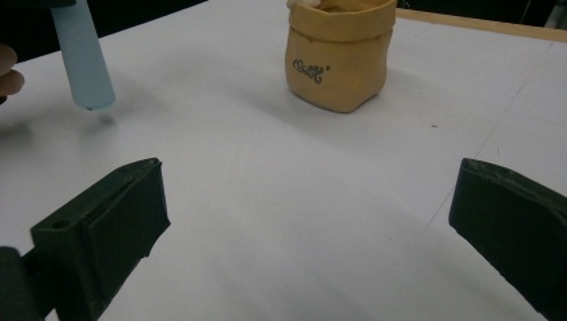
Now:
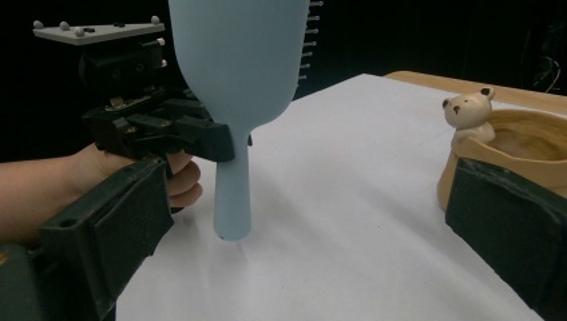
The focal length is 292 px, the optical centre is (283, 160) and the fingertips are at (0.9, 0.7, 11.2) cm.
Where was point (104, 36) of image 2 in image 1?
out of view
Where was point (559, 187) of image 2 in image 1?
[362, 41]
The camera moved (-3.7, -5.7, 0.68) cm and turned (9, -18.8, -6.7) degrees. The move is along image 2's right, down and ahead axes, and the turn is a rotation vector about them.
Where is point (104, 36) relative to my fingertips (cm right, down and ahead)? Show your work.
Same point in image 1: out of view, so can't triangulate
Estimated depth: about 19.2 cm
Right of the camera = (x - centre x) * depth / focal length = (104 - 283) * 19.2 / 292 = -11.8 cm
Down from the camera = (y - centre y) * depth / focal length = (36 - 160) * 19.2 / 292 = -8.2 cm
Offset = (right, down, depth) - fingertips = (-11.8, -8.2, 19.2) - (0.9, 0.7, 11.2) = (-12.7, -8.9, 8.0) cm
If I closed now, would that point be between the fingertips? no
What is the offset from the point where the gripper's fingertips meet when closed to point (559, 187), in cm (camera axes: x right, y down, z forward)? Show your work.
Same point in image 1: (362, 41)
Lens distortion: small
With the camera's turn undone = (362, 41) rotated by (-9, 18.8, 6.7) degrees = (485, 94)
Parallax in y = 94 - 187 = -93 px
Pixels from centre = 94 - 160 = -66 px
Depth = (focal length * move down - pixels from centre * move ahead) / parallax = (292 * (-5.7) - (-66) * 0.68) / (-93) = (-1664.4 - (-44.88)) / (-93) = -1619.52 / (-93) = 17.4 cm
Right of the camera: about 16.7 cm
Down from the camera: about 1.7 cm
Offset = (right, down, depth) - fingertips = (16.7, 1.7, 17.4) - (0.9, 0.7, 11.2) = (15.8, 1.0, 6.2) cm
If I closed now, would that point be between the fingertips? no
